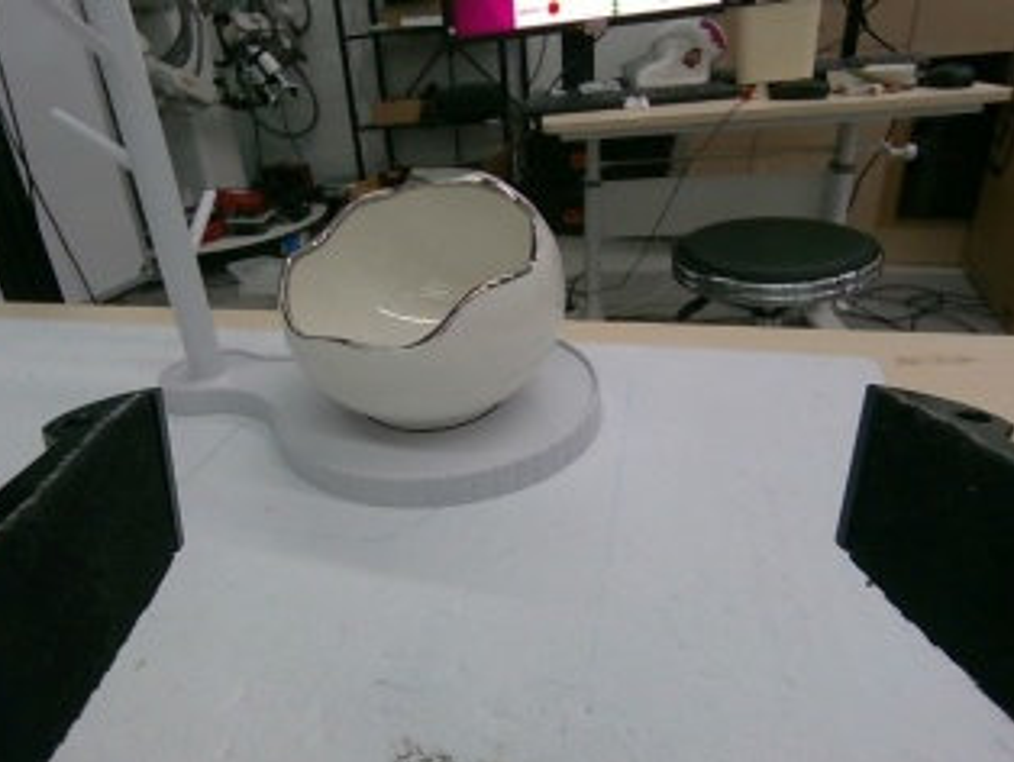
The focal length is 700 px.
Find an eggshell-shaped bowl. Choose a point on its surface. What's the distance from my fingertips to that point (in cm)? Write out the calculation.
Where the fingertips would meet: pixel (487, 427), depth ~ 11.2 cm
Eggshell-shaped bowl: pixel (424, 285), depth ~ 36.4 cm
Forward = object depth - fingertip depth = 36.4 - 11.2 = 25.2 cm
Right of the fingertips ~ -1.3 cm
Down from the fingertips ~ -5.8 cm
Straight-line distance = sqrt(forward**2 + right**2 + down**2) = sqrt(25.2**2 + (-1.3)**2 + (-5.8)**2) = 25.9 cm
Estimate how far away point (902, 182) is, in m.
2.190
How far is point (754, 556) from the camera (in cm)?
25.4
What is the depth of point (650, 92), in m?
1.462
